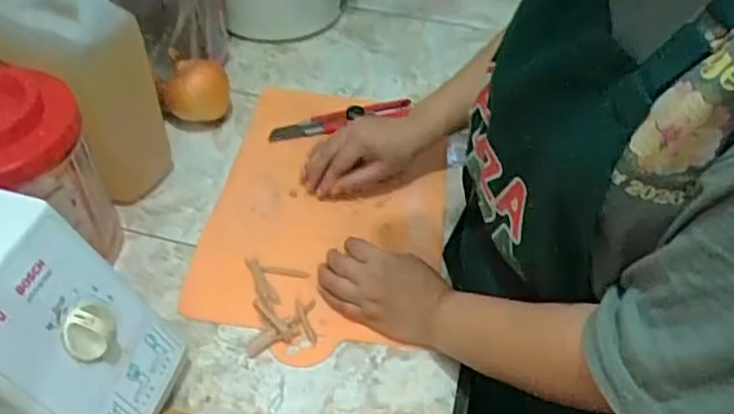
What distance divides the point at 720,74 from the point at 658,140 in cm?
4.3

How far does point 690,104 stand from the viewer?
31.2 centimetres

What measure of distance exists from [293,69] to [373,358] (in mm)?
481

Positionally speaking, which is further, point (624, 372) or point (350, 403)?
point (350, 403)

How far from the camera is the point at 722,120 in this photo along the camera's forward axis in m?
0.308

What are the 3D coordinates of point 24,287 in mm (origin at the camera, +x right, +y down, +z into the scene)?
(-221, 52, 407)

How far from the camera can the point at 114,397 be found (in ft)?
1.495

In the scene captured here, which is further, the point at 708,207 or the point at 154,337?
the point at 154,337

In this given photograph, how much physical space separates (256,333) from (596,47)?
0.370 m

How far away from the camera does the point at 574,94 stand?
1.250 feet

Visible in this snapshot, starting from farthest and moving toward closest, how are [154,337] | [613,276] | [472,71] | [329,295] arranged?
[472,71] > [329,295] > [154,337] > [613,276]

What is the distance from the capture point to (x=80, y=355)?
434mm

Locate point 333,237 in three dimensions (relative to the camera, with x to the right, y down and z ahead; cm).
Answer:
(-3.5, 3.3, 67.0)

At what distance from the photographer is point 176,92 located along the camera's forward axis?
2.473 feet

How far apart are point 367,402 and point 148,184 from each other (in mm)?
336

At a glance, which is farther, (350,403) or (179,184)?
(179,184)

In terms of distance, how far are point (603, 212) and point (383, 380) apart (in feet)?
0.847

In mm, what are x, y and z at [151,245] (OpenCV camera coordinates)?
(-222, 40, 649)

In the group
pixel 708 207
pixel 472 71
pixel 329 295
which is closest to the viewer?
pixel 708 207

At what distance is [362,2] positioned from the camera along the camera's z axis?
1029mm

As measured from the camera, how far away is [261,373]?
0.545m

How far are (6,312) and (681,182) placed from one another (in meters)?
0.405

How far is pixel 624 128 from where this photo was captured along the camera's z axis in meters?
0.344
